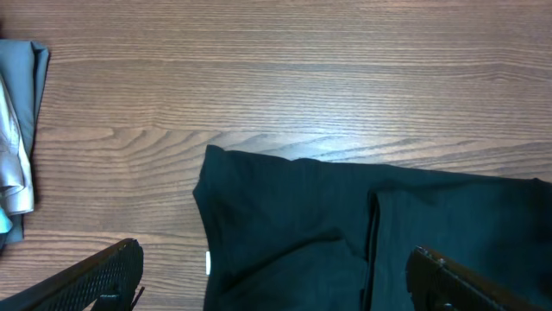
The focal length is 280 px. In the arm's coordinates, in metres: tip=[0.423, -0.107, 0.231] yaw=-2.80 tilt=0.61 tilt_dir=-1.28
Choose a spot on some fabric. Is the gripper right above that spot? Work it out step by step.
Fabric: at (316, 225)
Where the gripper would land: (268, 216)
Error right in the picture ≈ 0.056 m
Error up in the picture ≈ -0.009 m
Picture right, in the arm's axes = (cos(yaw), sin(yaw)) = (cos(-2.80), sin(-2.80)) = (-0.942, -0.335)
Picture up, in the arm's axes = (-sin(yaw), cos(yaw)) = (0.335, -0.942)
Move = error right * picture right + error up * picture up = 0.056 * (-0.942, -0.335) + (-0.009) * (0.335, -0.942) = (-0.056, -0.010) m
New position = tip + move = (0.423, -0.107) + (-0.056, -0.010) = (0.367, -0.117) m
Length of the move = sqrt((-0.056)^2 + (-0.010)^2) = 0.057 m
Lined up (within 0.02 m)? 0.057 >= 0.02, so no
